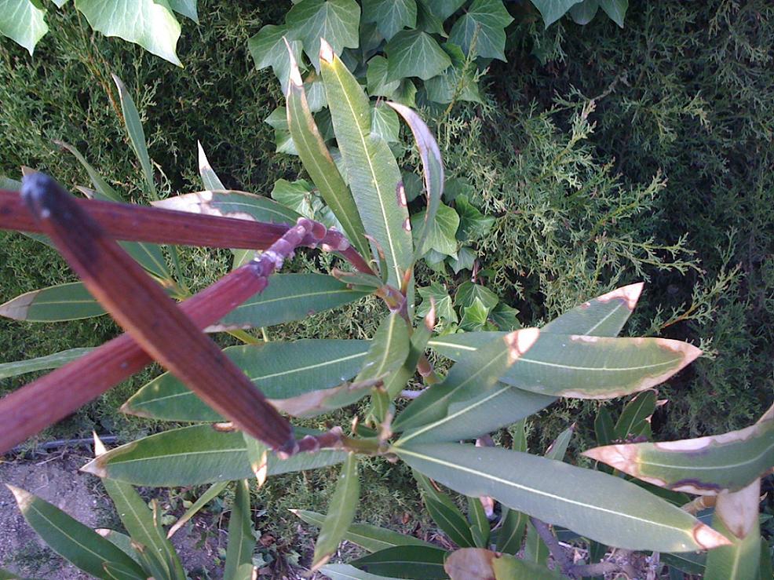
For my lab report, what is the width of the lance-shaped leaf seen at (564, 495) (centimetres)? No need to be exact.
2 cm
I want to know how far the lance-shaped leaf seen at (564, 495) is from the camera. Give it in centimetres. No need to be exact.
31 cm
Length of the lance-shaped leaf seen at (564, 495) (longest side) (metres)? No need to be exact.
0.14 m
